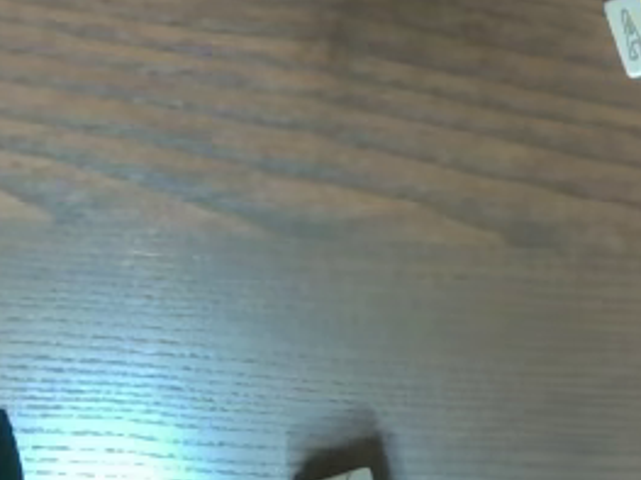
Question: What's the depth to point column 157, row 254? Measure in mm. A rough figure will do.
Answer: 281 millimetres

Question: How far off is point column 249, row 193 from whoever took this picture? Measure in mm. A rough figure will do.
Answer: 280 millimetres

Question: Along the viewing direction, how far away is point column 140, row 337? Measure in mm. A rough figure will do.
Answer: 284 millimetres

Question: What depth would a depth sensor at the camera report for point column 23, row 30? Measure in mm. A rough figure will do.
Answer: 272 millimetres

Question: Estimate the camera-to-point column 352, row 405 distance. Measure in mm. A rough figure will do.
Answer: 289 millimetres

